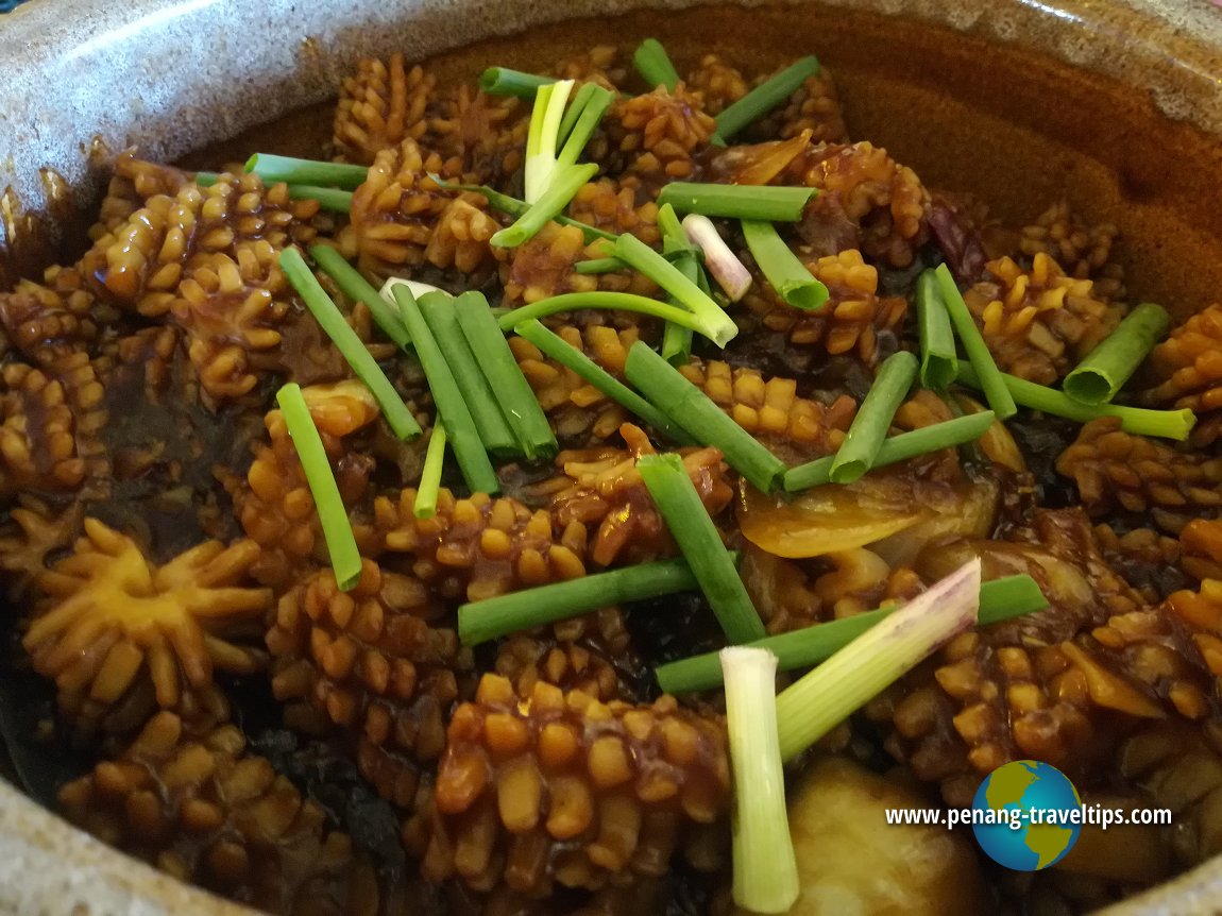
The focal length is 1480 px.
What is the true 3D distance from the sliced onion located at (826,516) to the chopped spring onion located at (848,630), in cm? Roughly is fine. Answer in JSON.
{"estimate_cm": 2}
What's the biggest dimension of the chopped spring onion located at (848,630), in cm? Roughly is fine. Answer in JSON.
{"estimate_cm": 5}
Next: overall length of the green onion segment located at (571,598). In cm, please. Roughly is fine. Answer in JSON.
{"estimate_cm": 3}
